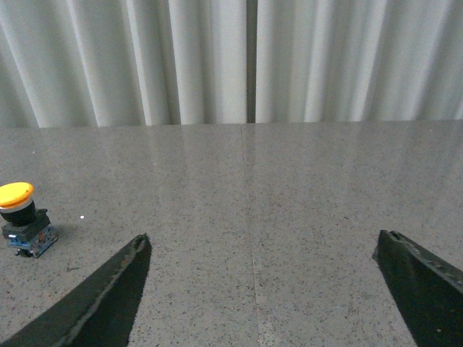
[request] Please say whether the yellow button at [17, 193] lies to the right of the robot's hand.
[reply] nope
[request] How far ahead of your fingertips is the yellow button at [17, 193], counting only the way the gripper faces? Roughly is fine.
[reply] about 7 in
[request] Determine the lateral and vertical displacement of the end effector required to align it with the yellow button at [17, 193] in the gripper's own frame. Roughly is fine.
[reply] left 9 in, down 4 in
